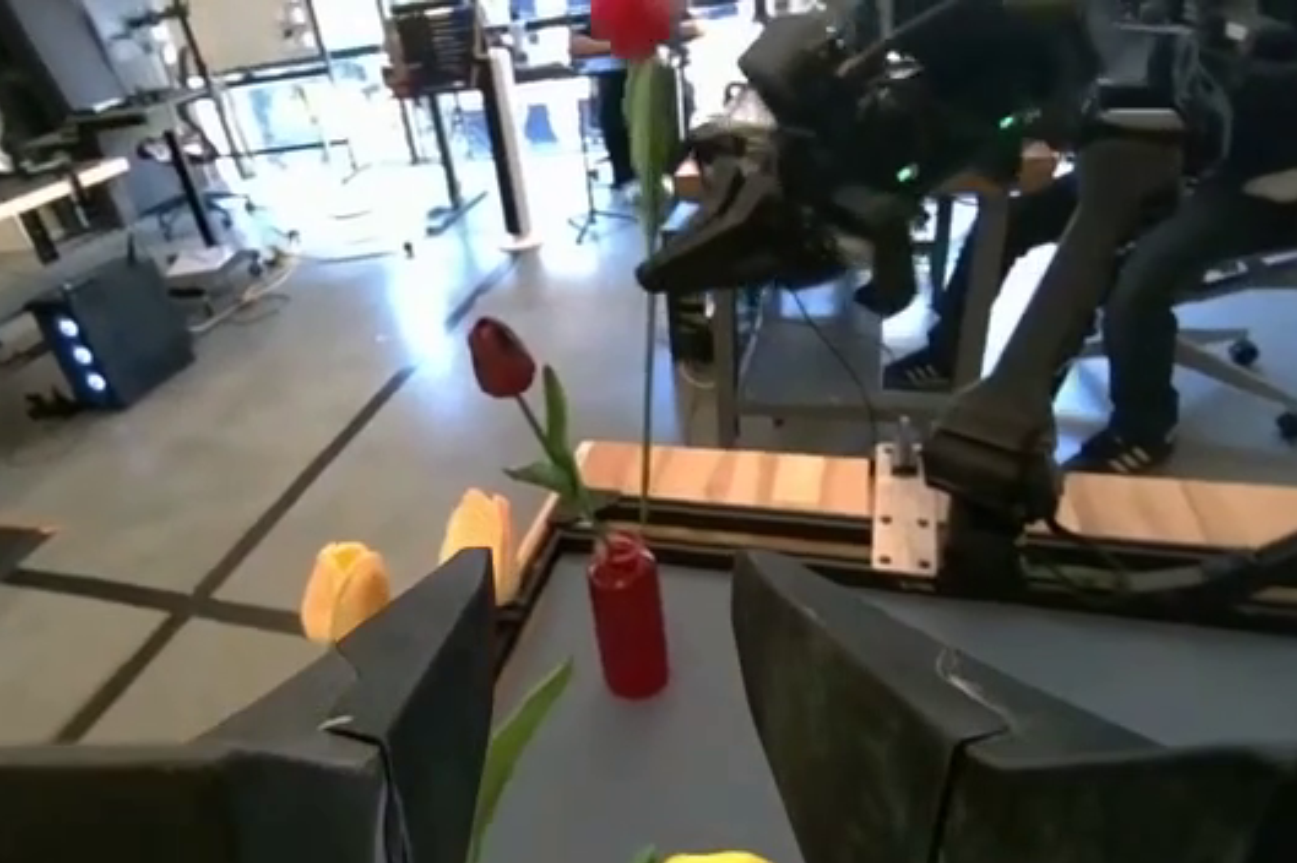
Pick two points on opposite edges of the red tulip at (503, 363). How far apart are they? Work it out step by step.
Real size ≈ 4.3 cm
Endpoints: (494, 319), (511, 395)
Apparent size = sqrt((511 - 494)^2 + (395 - 319)^2) = 78 px
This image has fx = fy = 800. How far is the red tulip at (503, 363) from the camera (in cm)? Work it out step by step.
Depth = focal length * real size / apparent size = 800 * 4.3 / 78 = 44.1 cm
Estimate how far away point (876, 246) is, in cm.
34.0
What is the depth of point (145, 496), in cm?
262.5
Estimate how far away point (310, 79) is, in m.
4.762
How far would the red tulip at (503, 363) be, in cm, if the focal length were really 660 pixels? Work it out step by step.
Depth = focal length * real size / apparent size = 660 * 4.3 / 78 = 36.4 cm
